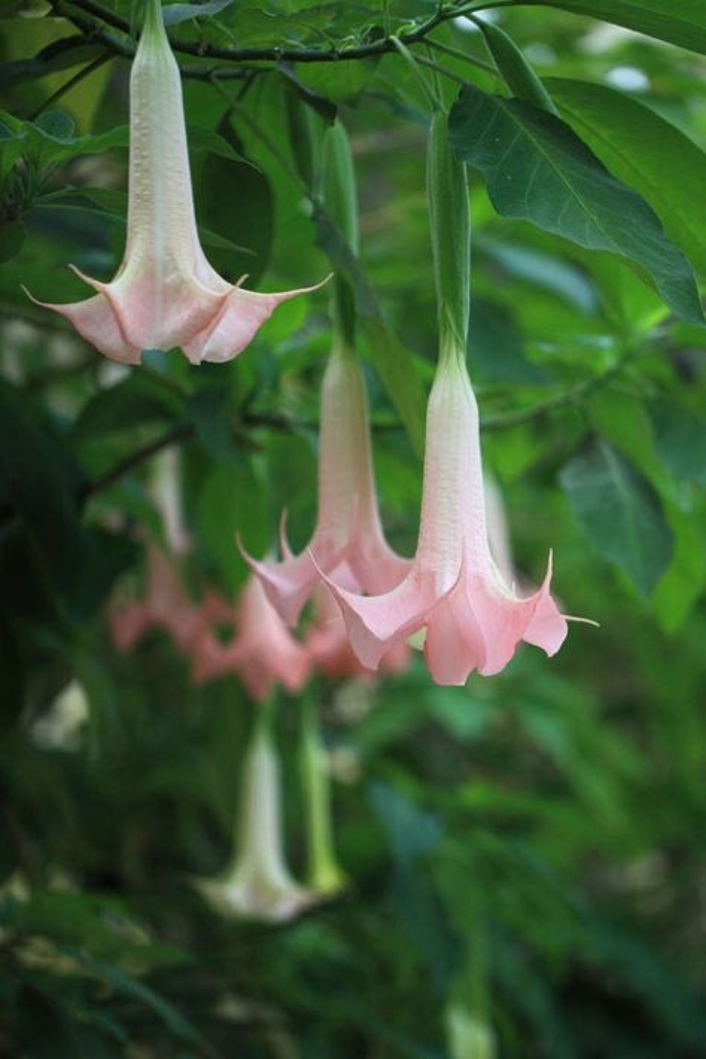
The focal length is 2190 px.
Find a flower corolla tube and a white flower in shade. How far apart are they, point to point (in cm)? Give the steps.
Flower corolla tube: pixel (452, 563), depth ≈ 122.6 cm
White flower in shade: pixel (259, 843), depth ≈ 211.4 cm
Difference in the image plane ≈ 32.0 cm
Depth difference = 211.4 − 122.6 = 88.8 cm
Distance = √(difference in the image plane² + depth difference²) = √(32.0² + 88.8²) = 94.4 cm
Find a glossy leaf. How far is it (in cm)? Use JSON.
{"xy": [618, 514], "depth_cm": 155.7}
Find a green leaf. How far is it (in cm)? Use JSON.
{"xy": [240, 207], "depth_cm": 137.2}
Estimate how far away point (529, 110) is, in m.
1.25
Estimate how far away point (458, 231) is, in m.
1.26
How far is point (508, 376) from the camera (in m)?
1.68
